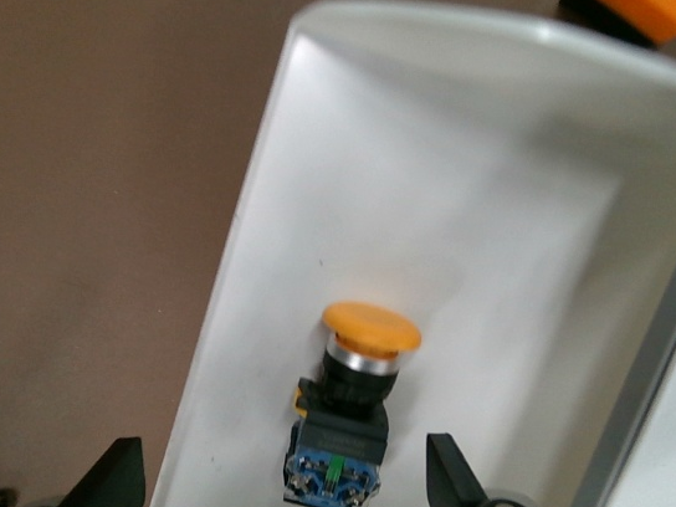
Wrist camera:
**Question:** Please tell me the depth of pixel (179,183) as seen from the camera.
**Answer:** Close to 40.7 cm.

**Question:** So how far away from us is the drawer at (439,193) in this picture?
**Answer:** The camera is 19.9 cm from the drawer at (439,193).

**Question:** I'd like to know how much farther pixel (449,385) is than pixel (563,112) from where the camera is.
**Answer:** My estimate is 3.3 cm.

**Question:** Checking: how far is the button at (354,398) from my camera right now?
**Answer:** Around 19.8 cm.

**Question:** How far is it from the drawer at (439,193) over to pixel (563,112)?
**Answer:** Looks like 5.3 cm.

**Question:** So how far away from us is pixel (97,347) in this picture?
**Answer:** It's about 42.3 cm away.

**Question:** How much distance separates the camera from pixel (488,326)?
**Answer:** 21.1 cm.

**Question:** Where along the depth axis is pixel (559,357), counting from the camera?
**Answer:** 20.7 cm, roughly.

